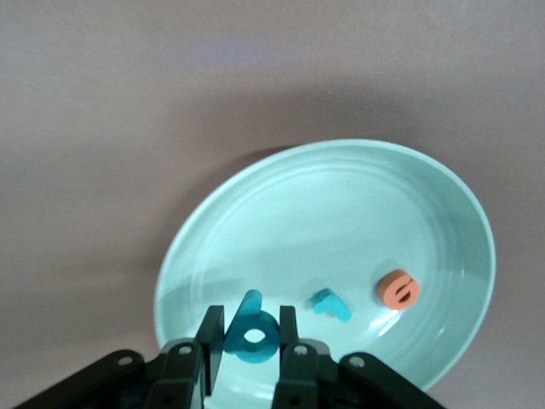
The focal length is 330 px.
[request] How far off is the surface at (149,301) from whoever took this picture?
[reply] The camera sees the surface at (149,301) at a depth of 7.9 in.
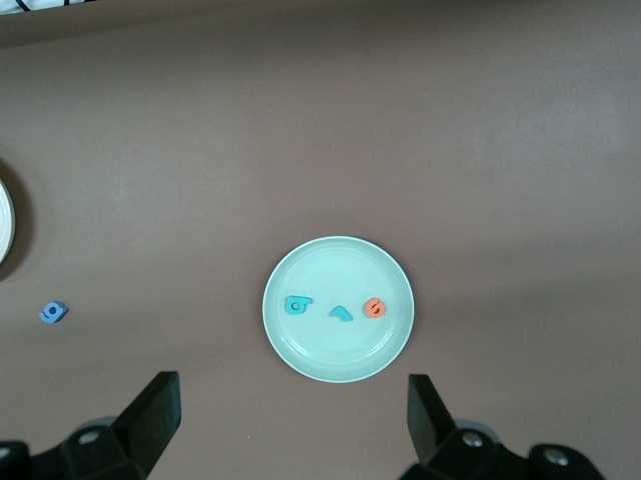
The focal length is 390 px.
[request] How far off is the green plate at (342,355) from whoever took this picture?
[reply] The camera sees the green plate at (342,355) at a depth of 21.2 in.
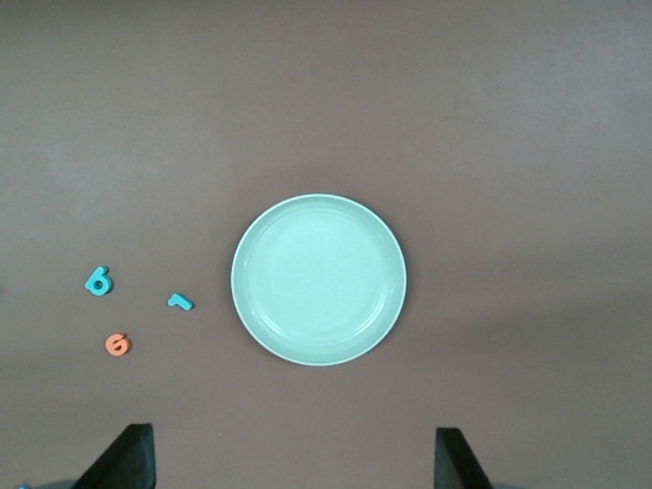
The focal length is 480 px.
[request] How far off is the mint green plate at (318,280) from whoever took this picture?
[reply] The camera sees the mint green plate at (318,280) at a depth of 22.4 in.
